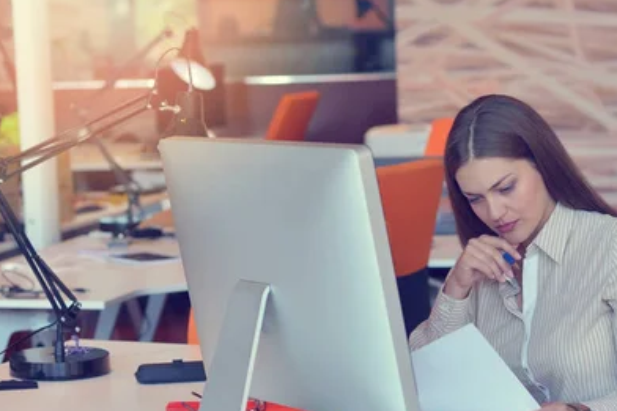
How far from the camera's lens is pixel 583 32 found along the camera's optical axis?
21.0 feet

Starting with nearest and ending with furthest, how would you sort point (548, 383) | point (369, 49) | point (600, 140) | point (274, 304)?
point (274, 304) < point (548, 383) < point (600, 140) < point (369, 49)

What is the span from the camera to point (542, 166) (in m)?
2.40

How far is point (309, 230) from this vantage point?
6.08 ft

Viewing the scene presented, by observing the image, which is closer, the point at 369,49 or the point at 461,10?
the point at 461,10

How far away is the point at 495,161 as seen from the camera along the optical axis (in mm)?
2384

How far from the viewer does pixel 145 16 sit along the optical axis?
8519 millimetres

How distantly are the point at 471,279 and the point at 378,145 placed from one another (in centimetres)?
372

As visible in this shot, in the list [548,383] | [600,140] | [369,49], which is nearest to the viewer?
[548,383]

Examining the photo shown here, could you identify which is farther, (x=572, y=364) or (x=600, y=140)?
(x=600, y=140)

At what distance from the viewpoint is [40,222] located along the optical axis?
4626 millimetres

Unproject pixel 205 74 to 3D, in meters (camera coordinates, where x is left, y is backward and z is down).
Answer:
(0.24, -3.31, -0.30)

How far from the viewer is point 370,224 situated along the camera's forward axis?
178 cm

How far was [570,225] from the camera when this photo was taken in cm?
241

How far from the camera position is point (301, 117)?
7.21 m

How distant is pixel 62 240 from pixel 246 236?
3024 millimetres

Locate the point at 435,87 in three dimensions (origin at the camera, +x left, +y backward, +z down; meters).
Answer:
(-0.59, -6.62, -0.55)

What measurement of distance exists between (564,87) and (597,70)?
0.55 feet

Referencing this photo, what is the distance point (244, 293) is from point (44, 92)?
2.76m

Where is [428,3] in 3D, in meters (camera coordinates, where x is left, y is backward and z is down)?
(-0.56, -6.59, -0.94)

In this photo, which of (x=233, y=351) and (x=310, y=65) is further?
(x=310, y=65)

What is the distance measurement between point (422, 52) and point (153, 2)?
2.43m

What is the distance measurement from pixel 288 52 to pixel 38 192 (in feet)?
12.4
